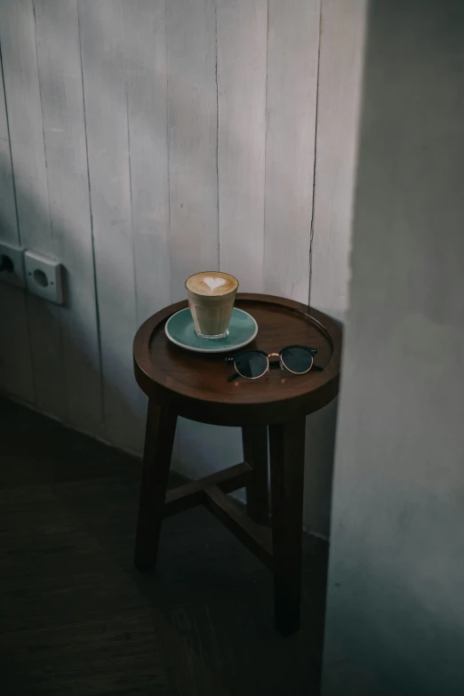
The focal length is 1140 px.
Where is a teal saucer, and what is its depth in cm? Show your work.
Location: (200, 345)
Edges: (166, 332), (257, 332)
Span in pixels = 257 - 166 = 91 px
Real span: about 14.1 cm
Distance from the camera = focal length * real span / span in pixels = 1140 * 14.1 / 91 = 176.6 cm
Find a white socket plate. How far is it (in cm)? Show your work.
Location: (44, 277)
Edges: (28, 252), (60, 304)
Span in pixels = sqrt((60 - 28)^2 + (304 - 252)^2) = 61 px
Real span: about 11.9 cm
Distance from the camera = focal length * real span / span in pixels = 1140 * 11.9 / 61 = 222.4 cm
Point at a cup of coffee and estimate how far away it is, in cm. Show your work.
Location: (212, 302)
Edges: (212, 271), (212, 339)
Span in pixels = 339 - 271 = 68 px
Real span: about 10.3 cm
Distance from the camera = focal length * real span / span in pixels = 1140 * 10.3 / 68 = 172.7 cm
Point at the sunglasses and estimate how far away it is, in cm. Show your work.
Location: (263, 364)
Edges: (228, 364), (313, 357)
Span in pixels = sqrt((313 - 228)^2 + (364 - 357)^2) = 85 px
Real span: about 12.7 cm
Distance from the camera = focal length * real span / span in pixels = 1140 * 12.7 / 85 = 170.3 cm
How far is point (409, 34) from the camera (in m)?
0.97
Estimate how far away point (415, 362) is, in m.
1.05
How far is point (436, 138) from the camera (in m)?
0.99
